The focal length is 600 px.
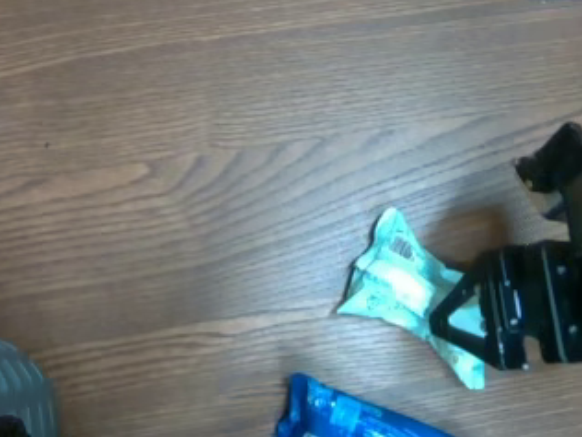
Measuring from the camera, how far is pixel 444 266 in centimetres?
44.7

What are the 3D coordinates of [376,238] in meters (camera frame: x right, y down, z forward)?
(0.065, 0.015, 0.448)

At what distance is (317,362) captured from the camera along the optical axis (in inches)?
17.19

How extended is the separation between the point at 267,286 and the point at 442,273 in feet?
0.43

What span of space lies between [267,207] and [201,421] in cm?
16.2

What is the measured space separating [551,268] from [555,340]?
38 mm

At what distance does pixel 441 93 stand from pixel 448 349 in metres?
0.20

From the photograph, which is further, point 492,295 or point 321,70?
point 321,70

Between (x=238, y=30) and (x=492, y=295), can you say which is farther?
(x=238, y=30)

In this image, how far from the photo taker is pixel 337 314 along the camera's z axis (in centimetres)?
44.3

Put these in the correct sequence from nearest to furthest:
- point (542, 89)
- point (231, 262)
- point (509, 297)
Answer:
point (509, 297) < point (231, 262) < point (542, 89)

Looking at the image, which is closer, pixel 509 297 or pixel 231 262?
pixel 509 297

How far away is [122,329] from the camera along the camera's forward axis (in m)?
0.44

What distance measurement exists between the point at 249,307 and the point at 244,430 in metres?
0.09

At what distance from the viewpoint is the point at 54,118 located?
0.46 metres

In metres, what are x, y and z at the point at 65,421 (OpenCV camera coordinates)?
(-0.157, 0.142, 0.427)

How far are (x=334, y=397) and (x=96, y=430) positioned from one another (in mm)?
170

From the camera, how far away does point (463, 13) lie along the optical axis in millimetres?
486

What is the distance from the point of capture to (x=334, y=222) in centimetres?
45.4

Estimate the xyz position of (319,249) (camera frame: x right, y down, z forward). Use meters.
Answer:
(0.022, 0.024, 0.451)

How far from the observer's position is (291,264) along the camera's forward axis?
0.45 metres

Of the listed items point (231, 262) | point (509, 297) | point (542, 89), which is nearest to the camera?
point (509, 297)

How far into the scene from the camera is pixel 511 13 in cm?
48.7
